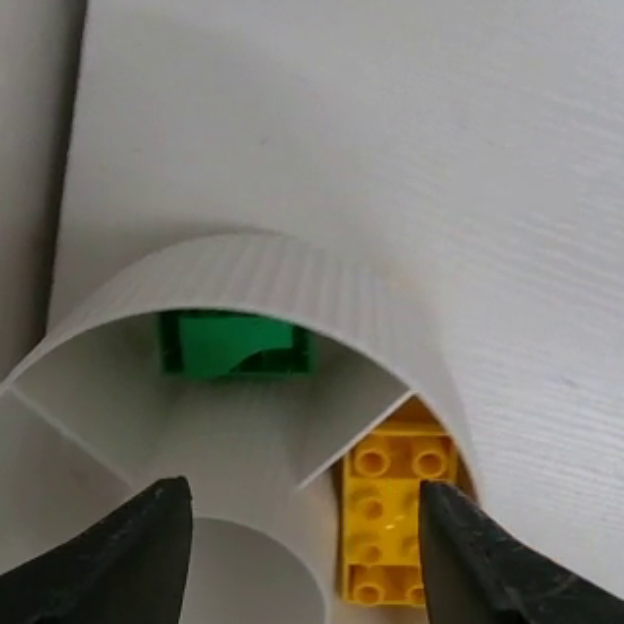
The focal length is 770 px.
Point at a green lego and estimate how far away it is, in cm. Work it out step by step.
Pixel: (203, 342)
Endpoints: (159, 345), (312, 345)
Span in the image = 312 - 159 = 153 px
True span ≈ 4.6 cm
Depth = focal length * true span / span in the image = 770 * 4.6 / 153 = 23.2 cm
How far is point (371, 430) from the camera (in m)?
0.21
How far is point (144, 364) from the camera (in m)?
0.24
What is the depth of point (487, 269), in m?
0.27
